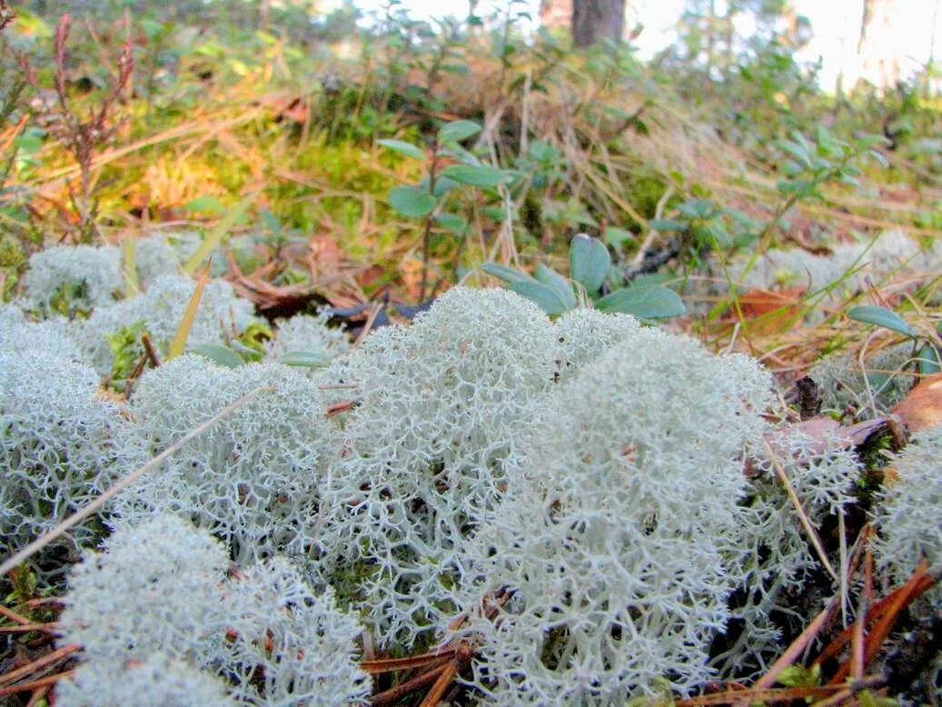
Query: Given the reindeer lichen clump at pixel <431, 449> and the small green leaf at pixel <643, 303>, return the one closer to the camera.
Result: reindeer lichen clump
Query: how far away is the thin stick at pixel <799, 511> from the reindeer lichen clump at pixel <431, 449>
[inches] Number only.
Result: 2.8
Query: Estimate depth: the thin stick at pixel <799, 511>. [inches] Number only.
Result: 7.9
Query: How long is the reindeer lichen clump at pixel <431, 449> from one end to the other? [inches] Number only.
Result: 2.7
